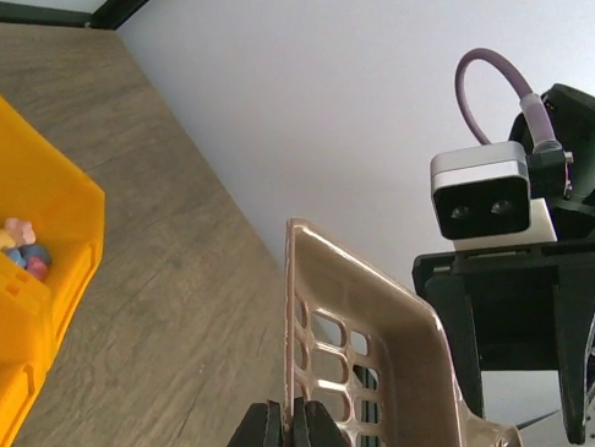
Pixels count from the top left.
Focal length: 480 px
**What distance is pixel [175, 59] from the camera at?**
76.7 cm

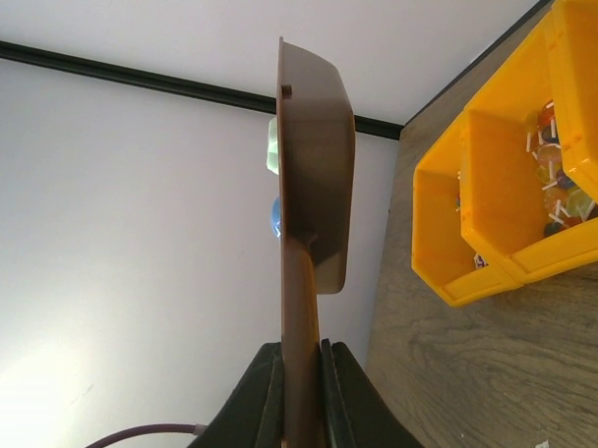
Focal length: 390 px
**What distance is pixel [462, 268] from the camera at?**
45.2 cm

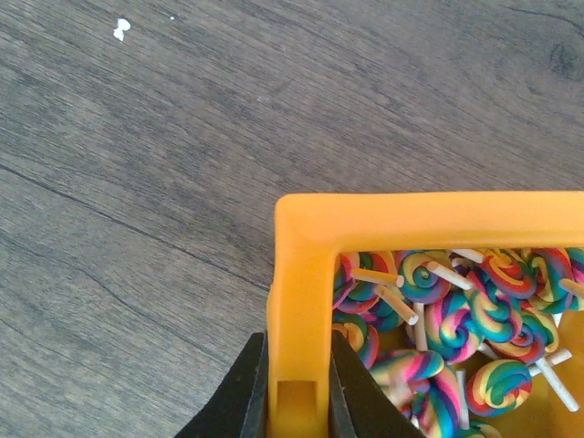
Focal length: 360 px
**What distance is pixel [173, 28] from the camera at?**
13.7 cm

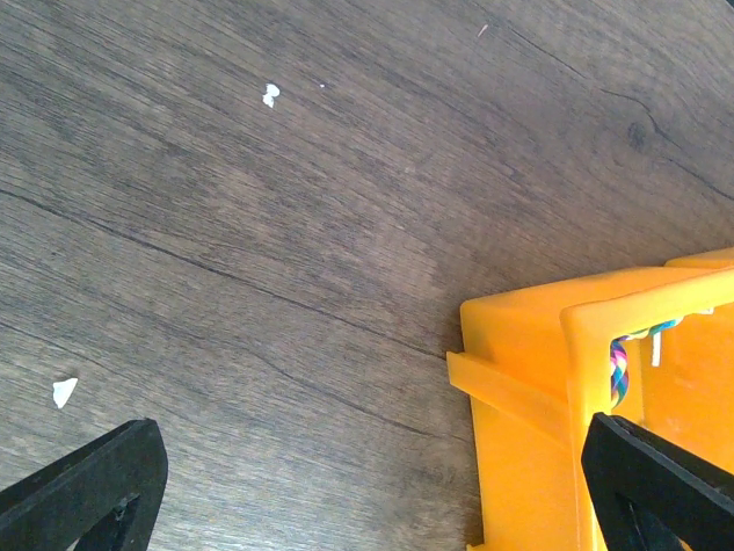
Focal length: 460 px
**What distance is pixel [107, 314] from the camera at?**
15.2 cm

